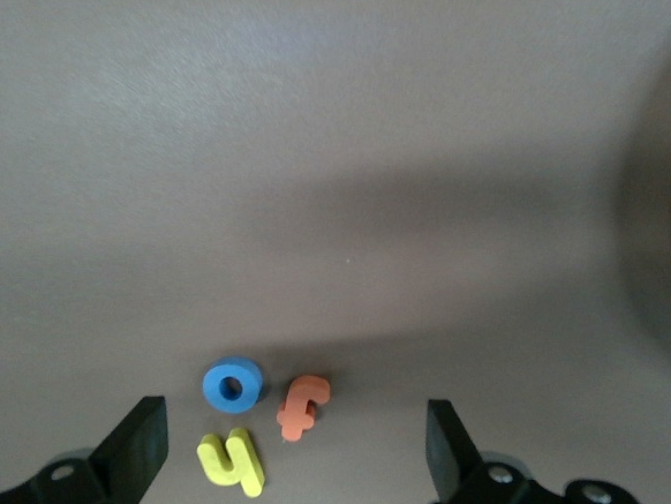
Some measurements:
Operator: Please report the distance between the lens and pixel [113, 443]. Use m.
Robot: The distance between the lens and pixel [113, 443] is 0.119 m.
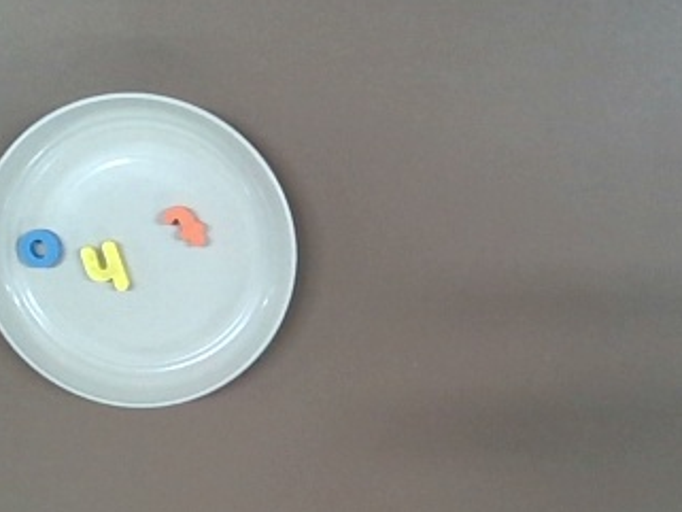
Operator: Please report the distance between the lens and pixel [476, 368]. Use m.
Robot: The distance between the lens and pixel [476, 368] is 0.570 m.
